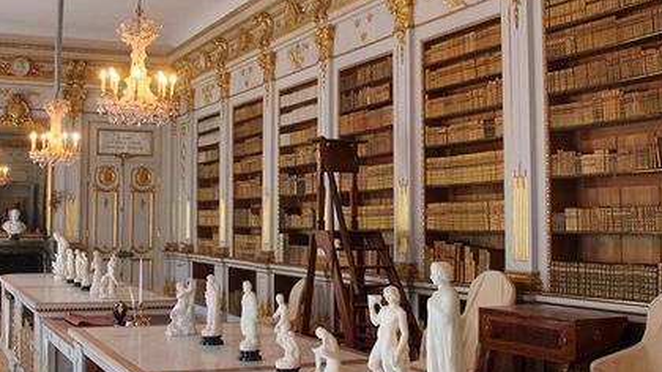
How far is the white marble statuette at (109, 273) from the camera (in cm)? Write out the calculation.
Edges: (114, 252), (109, 298)
Physical size: about 38.7 cm
Apparent size = sqrt((114 - 109)^2 + (298 - 252)^2) = 46 px
Focal length: about 950 px
Depth = focal length * physical size / apparent size = 950 * 38.7 / 46 = 799.2 cm
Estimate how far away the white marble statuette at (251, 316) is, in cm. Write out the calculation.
Edges: (249, 280), (249, 362)
Physical size: about 35.9 cm
Apparent size = 362 - 280 = 82 px
Depth = focal length * physical size / apparent size = 950 * 35.9 / 82 = 415.9 cm
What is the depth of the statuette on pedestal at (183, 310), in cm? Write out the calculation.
Edges: (181, 281), (181, 335)
Physical size: about 29.0 cm
Apparent size = 335 - 281 = 54 px
Depth = focal length * physical size / apparent size = 950 * 29.0 / 54 = 510.2 cm
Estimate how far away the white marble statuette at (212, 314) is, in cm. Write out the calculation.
Edges: (212, 274), (211, 345)
Physical size: about 35.2 cm
Apparent size = sqrt((212 - 211)^2 + (345 - 274)^2) = 71 px
Depth = focal length * physical size / apparent size = 950 * 35.2 / 71 = 471.0 cm
